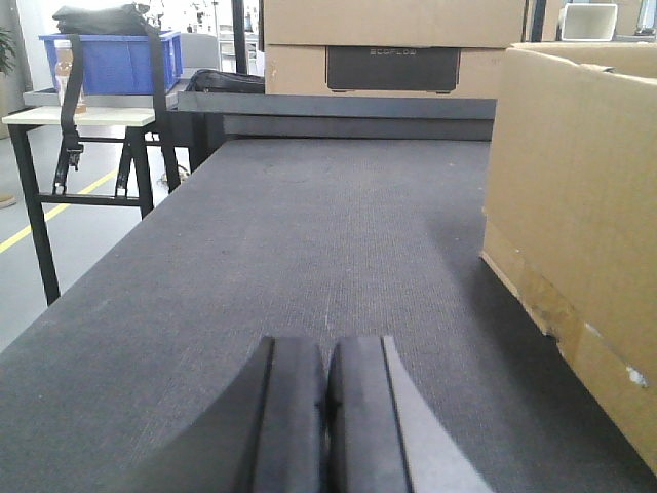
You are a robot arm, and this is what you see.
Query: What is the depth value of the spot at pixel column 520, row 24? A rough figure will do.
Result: 99cm.
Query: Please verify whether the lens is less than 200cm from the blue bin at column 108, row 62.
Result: Yes.
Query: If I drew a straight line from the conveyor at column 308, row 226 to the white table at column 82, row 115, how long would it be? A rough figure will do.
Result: 116cm.
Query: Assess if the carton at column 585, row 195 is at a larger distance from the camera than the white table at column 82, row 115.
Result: No.
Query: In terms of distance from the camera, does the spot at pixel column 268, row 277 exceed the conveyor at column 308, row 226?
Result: No.
